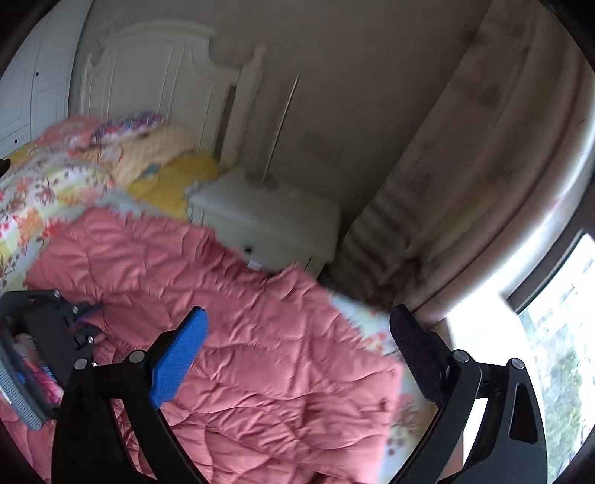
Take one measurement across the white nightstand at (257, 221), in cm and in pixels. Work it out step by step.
True size ≈ 53.7 cm
Edges: (188, 202), (336, 244)
Size in the image = √((336 - 188)² + (244 - 202)²) = 154 px
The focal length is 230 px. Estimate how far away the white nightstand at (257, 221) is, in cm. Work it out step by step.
Depth = focal length × true size / size in the image = 230 × 53.7 / 154 = 80.2 cm
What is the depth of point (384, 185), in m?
0.70
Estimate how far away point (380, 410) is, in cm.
23.4
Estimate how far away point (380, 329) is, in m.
0.37
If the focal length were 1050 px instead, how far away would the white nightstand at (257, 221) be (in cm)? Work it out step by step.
Depth = focal length × true size / size in the image = 1050 × 53.7 / 154 = 366.1 cm
